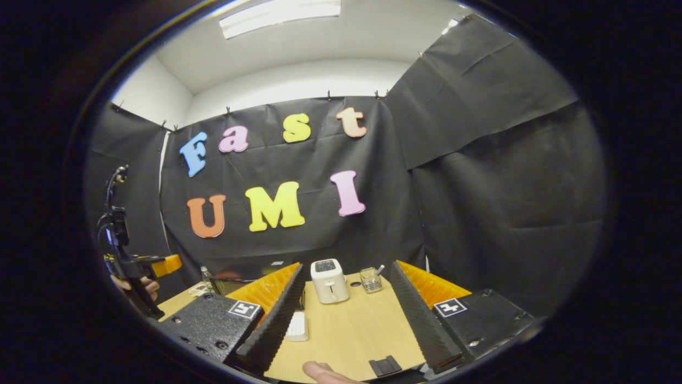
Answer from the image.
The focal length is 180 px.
200 cm — is the point at [282, 181] closer than that to the camera?
Yes

Which one is more in the foreground, the point at [359, 94] or the point at [259, 265]?
The point at [259, 265]

Depth to the point at [351, 279], please. A rough figure will do.
87 cm

What is the depth value of the point at [314, 108]? A rough figure will do.
124 cm

Guess how far the point at [303, 80] is from the lens. A rough figure will do.
133 cm

From this vantage point, how far off is the point at [362, 126]? A rough figure will do.
125 cm

